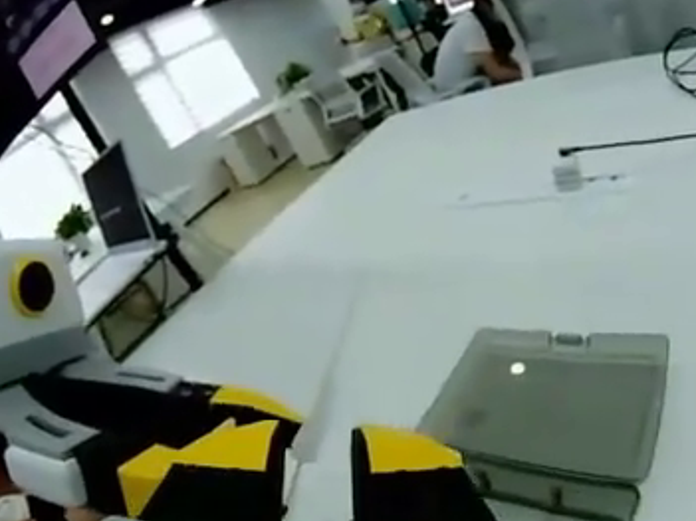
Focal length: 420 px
### So how far away from us is the open plastic box near [576, 418] in this picture? Use mm. Answer in JSON.
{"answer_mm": 235}

### I want the one farther from the camera, pixel [108, 18] or pixel [116, 385]. Answer in JSON.
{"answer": "pixel [108, 18]"}

### I want to know how far pixel [219, 375] is from the camera. Use mm. Answer in JSON.
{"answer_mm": 529}

### How far apart are the open plastic box near [576, 418] and pixel [185, 76] in real space, point to point? Use mm. Answer in JSON.
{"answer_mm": 5727}

### In this picture, how far from the camera is pixel [580, 355]? Use mm. Answer in JSON.
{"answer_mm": 275}

### camera to pixel [78, 341] distance pls
Use mm. Answer in JSON.
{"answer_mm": 180}

